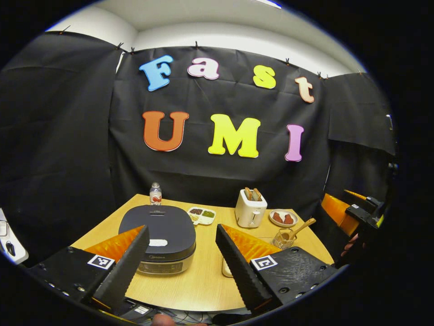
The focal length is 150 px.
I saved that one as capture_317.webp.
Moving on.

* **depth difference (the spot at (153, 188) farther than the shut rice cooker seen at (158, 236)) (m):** 0.37
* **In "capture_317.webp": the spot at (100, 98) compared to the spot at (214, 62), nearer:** spot at (100, 98)
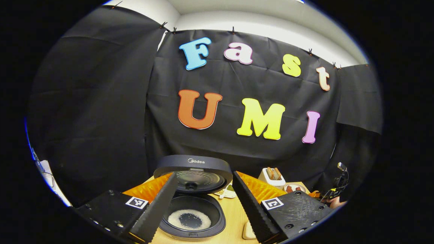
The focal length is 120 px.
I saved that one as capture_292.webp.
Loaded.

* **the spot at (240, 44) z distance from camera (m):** 0.78
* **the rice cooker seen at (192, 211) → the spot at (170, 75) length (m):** 1.00
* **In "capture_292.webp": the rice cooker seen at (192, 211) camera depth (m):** 0.34
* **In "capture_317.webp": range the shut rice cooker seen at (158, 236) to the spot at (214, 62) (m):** 1.19
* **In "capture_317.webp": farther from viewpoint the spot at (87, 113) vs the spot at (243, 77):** spot at (243, 77)
